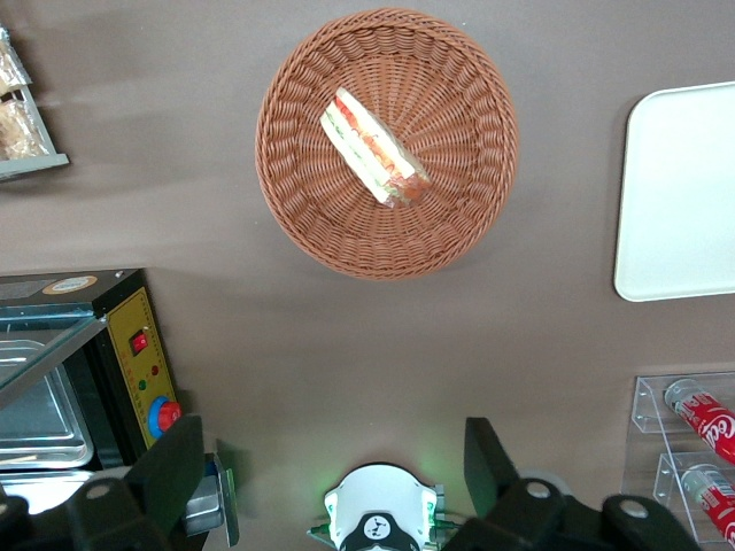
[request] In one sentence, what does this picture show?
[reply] A wrapped sandwich sits in a round wicker basket on a grey surface, with a white tray, red drink cans, a black and yellow oven-like appliance and an open black gripper around it.
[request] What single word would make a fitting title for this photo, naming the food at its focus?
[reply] Sandwich
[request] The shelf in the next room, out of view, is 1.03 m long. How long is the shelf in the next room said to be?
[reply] 1.03 m long
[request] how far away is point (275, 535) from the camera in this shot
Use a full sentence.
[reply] The camera sees point (275, 535) at a depth of 801 millimeters.
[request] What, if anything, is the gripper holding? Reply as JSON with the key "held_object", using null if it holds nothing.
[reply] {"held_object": null}
